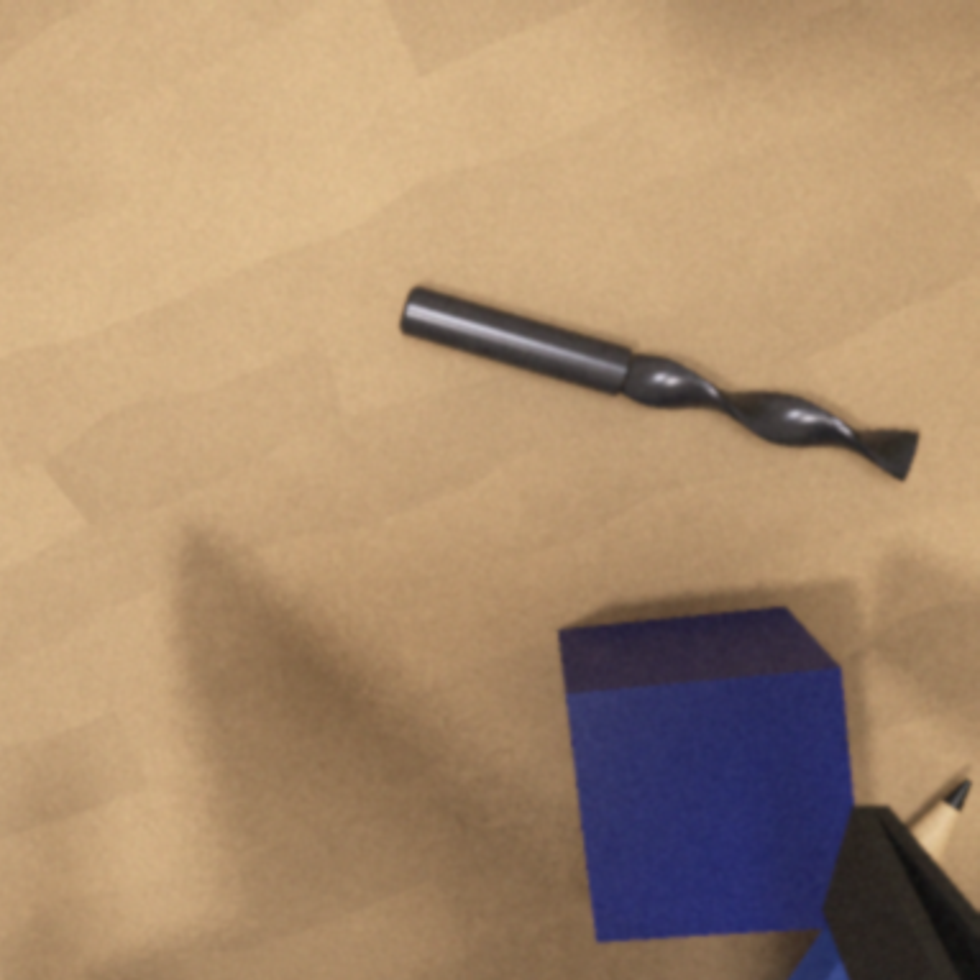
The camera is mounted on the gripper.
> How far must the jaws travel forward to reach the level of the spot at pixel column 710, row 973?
Looks like 3.8cm.
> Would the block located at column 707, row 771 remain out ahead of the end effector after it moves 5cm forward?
no
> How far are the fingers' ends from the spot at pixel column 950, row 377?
The gap is 10.2cm.
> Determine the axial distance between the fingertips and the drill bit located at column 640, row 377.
Around 6.9cm forward.
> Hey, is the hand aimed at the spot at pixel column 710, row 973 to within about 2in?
no
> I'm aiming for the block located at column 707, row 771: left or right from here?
Right, no doubt.
